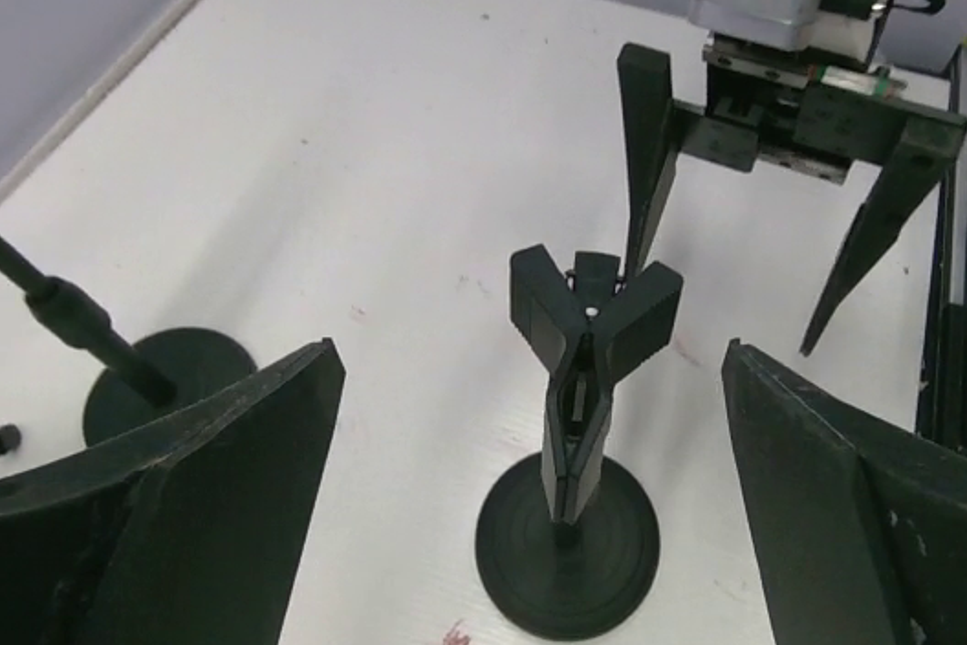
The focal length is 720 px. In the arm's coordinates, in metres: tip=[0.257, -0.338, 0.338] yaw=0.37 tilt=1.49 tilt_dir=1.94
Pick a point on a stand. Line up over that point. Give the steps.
Stand: pixel (583, 552)
Where the gripper would land: (553, 622)
Gap right in the image ≈ 0.018 m
Gap up in the image ≈ 0.037 m
Image right, in the arm's axes = (cos(yaw), sin(yaw)) = (cos(0.37), sin(0.37)) = (0.932, 0.362)
Image up, in the arm's axes = (-sin(yaw), cos(yaw)) = (-0.362, 0.932)
Move = gap right · image right + gap up · image up = 0.018 · (0.932, 0.362) + 0.037 · (-0.362, 0.932) = (0.003, 0.041) m
Target = tip + move = (0.257, -0.338) + (0.003, 0.041) = (0.260, -0.297) m
Distance to move = √(0.003² + 0.041²) = 0.041 m
Lined up already (within 0.02 m)? 0.041 ≥ 0.02, so no
